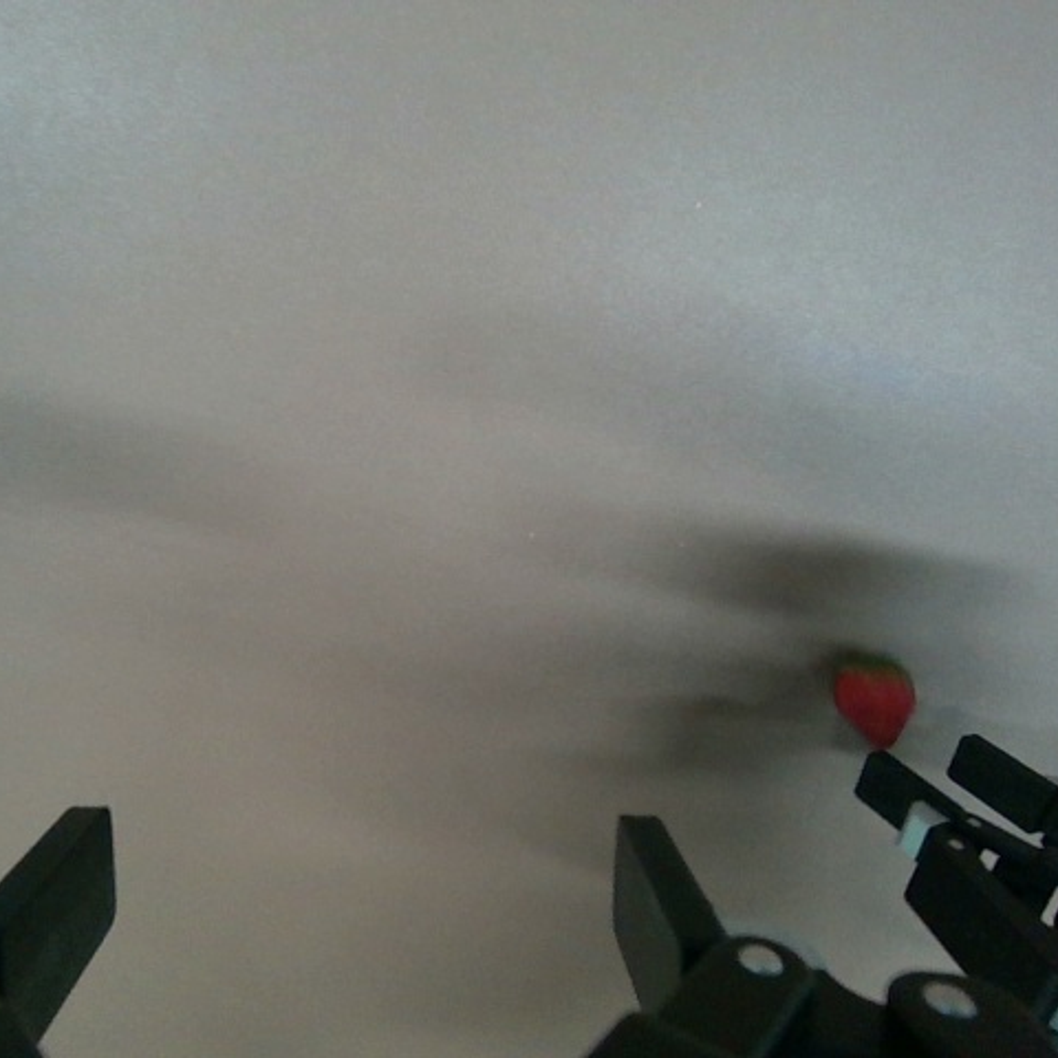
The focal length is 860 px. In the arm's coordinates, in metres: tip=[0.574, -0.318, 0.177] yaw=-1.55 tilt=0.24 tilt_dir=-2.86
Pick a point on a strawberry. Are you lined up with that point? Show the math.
Strawberry: pixel (876, 695)
Where the gripper would land: (362, 549)
Error right in the picture ~ 0.218 m
Error up in the picture ~ -0.072 m
Picture right, in the arm's axes = (cos(yaw), sin(yaw)) = (cos(-1.55), sin(-1.55)) = (0.021, -1.000)
Picture up, in the arm's axes = (-sin(yaw), cos(yaw)) = (1.000, 0.021)
Move = error right * picture right + error up * picture up = 0.218 * (0.021, -1.000) + (-0.072) * (1.000, 0.021) = (-0.067, -0.220) m
New position = tip + move = (0.574, -0.318) + (-0.067, -0.220) = (0.507, -0.538) m
Distance to move = sqrt((-0.067)**2 + (-0.220)**2) = 0.230 m
Lined up (within 0.02 m)? 0.230 >= 0.02, so no
